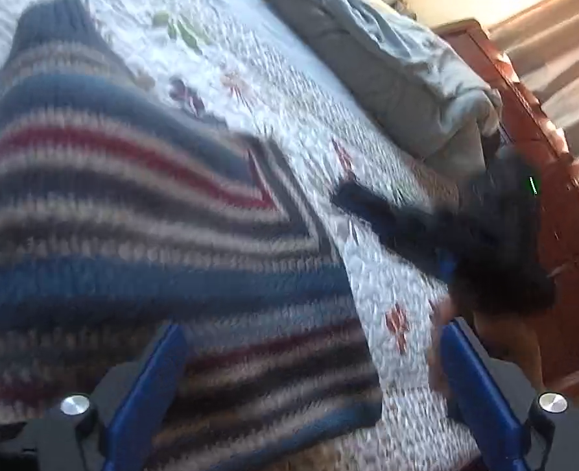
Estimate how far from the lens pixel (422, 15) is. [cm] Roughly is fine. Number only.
181
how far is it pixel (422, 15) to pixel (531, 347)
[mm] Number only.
2098
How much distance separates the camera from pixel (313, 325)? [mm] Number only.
234
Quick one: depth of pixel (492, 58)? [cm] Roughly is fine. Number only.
152
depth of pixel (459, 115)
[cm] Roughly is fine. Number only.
108
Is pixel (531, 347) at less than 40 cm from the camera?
yep
